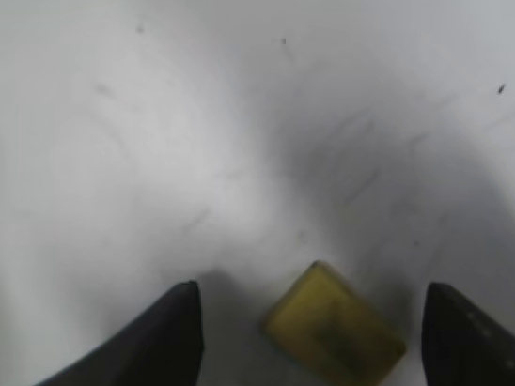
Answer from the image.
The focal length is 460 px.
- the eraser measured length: 34 mm.
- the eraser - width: 23 mm.
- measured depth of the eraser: 119 mm.
